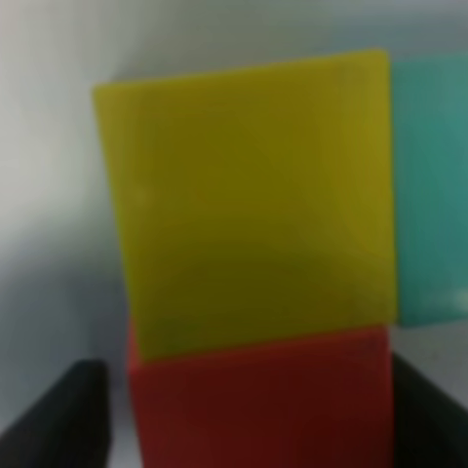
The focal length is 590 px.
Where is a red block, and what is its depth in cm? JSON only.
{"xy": [192, 395], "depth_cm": 9.3}
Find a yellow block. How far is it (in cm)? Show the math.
Pixel: (216, 257)
Edge pixels: (239, 69), (278, 339)
Span in the image = sqrt((278 - 239)^2 + (339 - 69)^2) = 273 px
Physical span: about 4.2 cm
Distance = focal length * physical span / span in the image = 590 * 4.2 / 273 = 9.1 cm
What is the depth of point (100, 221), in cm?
12.1
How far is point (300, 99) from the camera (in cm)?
9.2
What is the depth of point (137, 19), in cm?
11.3
